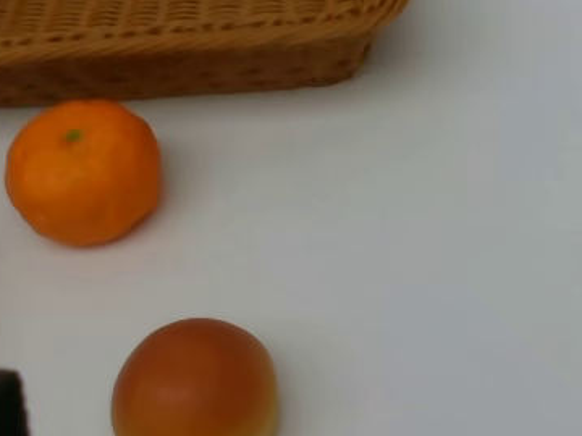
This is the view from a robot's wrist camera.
[request] Which has the lower depth value, the spot at (540,354) or the spot at (561,20)?
[reply] the spot at (540,354)
[request] Which one's nearer, the spot at (4,154) or the spot at (214,389)?
[reply] the spot at (214,389)
[request] I want the one farther from the camera, the spot at (62,89) or the spot at (547,244).
[reply] the spot at (62,89)
[request] Give the depth of the spot at (286,415) relative to the camera.
[reply] 40.3 cm
[request] Tell me the distance between the spot at (62,89) and the spot at (540,354).
[reply] 27.9 cm
